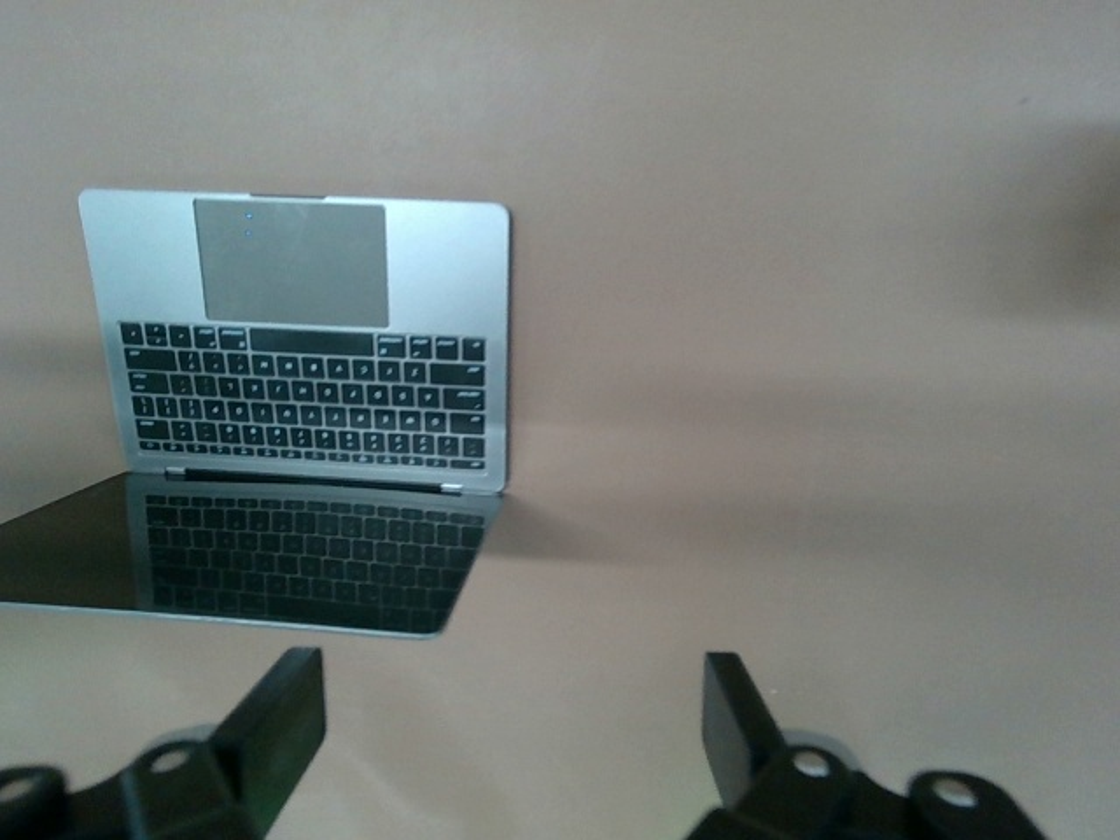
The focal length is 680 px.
How much is the width of the keyboard at pixel (238,392) in m? A rough figure will do.
=> I'd estimate 0.10 metres.
Give the true size of the keyboard at pixel (238,392) along its longest axis. Report lengths in m. A rough figure will do.
=> 0.27 metres end to end.
Depth to the laptop, please. Report lengths in m. A rough figure will do.
=> Looks like 0.49 metres.
